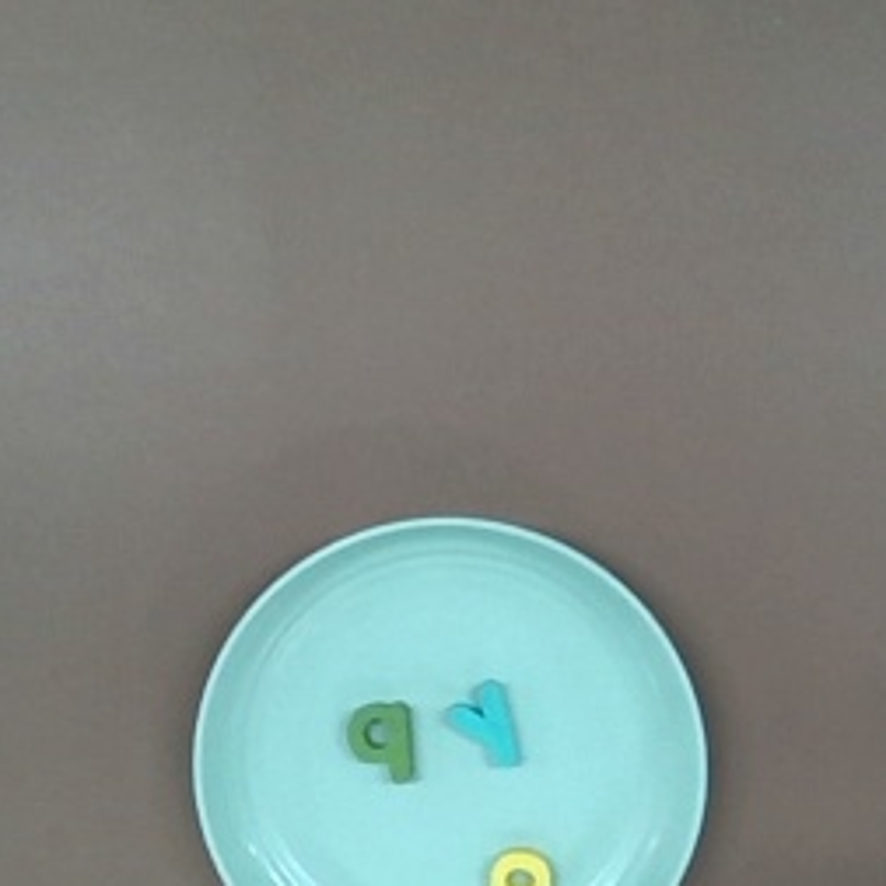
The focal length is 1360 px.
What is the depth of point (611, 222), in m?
0.517
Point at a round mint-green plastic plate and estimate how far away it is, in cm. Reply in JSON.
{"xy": [558, 747], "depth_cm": 54.3}
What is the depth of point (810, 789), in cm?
54.6
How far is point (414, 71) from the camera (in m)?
0.512
